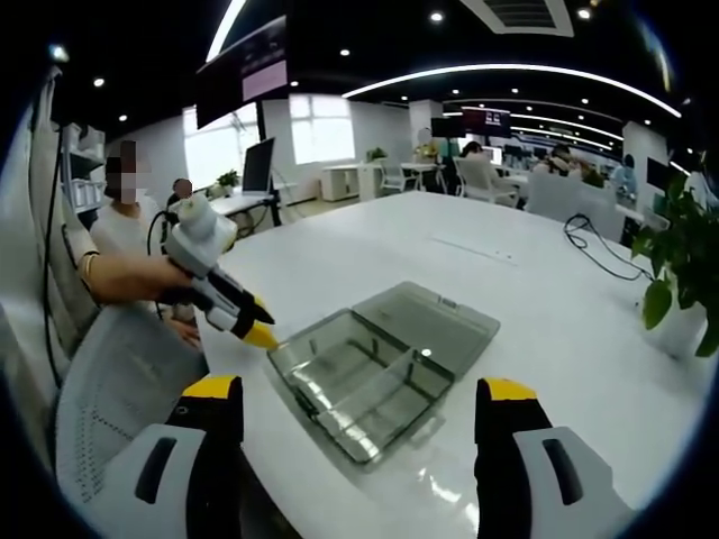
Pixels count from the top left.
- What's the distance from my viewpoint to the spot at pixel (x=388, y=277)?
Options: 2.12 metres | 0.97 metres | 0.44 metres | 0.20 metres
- 0.44 metres
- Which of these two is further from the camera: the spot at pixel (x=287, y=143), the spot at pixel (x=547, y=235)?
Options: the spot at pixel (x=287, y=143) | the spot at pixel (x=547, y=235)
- the spot at pixel (x=287, y=143)
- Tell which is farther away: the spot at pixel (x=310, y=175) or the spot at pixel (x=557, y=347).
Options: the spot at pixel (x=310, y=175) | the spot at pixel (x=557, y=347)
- the spot at pixel (x=310, y=175)
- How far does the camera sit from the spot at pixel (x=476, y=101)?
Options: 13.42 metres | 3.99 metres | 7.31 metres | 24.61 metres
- 3.99 metres
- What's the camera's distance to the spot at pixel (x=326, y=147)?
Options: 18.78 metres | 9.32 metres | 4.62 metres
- 4.62 metres
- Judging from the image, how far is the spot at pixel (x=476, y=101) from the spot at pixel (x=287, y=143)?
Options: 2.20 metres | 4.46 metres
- 4.46 metres
